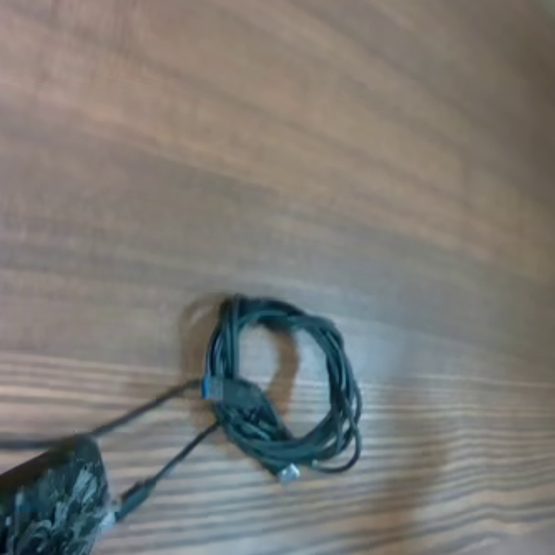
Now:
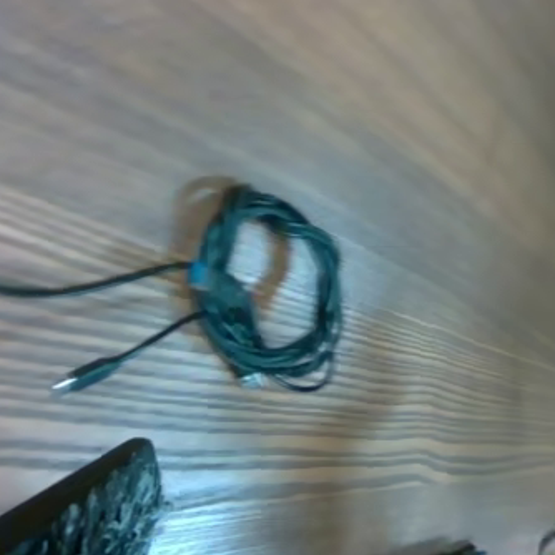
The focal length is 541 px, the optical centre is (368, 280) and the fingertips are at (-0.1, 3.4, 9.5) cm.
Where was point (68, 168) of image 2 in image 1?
[78, 324]
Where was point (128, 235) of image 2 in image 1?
[142, 367]
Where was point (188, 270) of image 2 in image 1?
[201, 385]
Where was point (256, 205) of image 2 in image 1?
[250, 311]
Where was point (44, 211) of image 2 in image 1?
[63, 367]
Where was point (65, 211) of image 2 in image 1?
[82, 362]
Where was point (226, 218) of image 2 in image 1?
[226, 329]
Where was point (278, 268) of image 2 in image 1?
[288, 362]
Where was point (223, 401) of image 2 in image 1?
[267, 500]
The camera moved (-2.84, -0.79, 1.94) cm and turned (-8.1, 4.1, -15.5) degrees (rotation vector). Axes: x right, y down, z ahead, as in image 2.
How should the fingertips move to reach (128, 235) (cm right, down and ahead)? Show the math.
Match in image 1: (142, 367)
Lens distortion: small
With the camera's turn undone = (142, 367) rotated by (8.1, -4.1, 15.5) degrees = (91, 222)
Disparity in x = 91 - 128 = -37 px
Pixels from centre = 91 - 368 = -277 px
Depth = (focal length × move right - pixels from centre × move ahead) / disparity = (541 × (-2.84) - (-277) × 1.94) / (-37) = (-1536.44 - (-537.38)) / (-37) = -999.06 / (-37) = 27.0 cm
Right of the camera = (x - centre x) × depth / focal length = (128 - 368) × 27.0 / 541 = -12.0 cm
Down from the camera = (y - centre y) × depth / focal length = (235 - 280) × 27.0 / 541 = -2.2 cm
Offset = (right, down, depth) - fingertips = (-12.0, -2.2, 27.0) - (-0.1, 3.4, 9.5) = (-11.9, -5.6, 17.5) cm
Between the fingers? no
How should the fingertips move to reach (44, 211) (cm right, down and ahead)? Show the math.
Match in image 1: (63, 367)
Lens distortion: small
With the camera's turn undone = (63, 367) rotated by (8.1, -4.1, 15.5) degrees = (8, 200)
Disparity in x = 8 - 44 = -36 px
Pixels from centre = 8 - 368 = -360 px
Depth = (focal length × move right - pixels from centre × move ahead) / disparity = (541 × (-2.84) - (-360) × 1.94) / (-36) = (-1536.44 - (-698.4)) / (-36) = -838.04 / (-36) = 23.3 cm
Right of the camera ≈ -14.1 cm
Down from the camera ≈ -3.0 cm
Offset = (right, down, depth) - fingertips = (-14.1, -3.0, 23.3) - (-0.1, 3.4, 9.5) = (-14.0, -6.4, 13.8) cm
Between the fingers? no
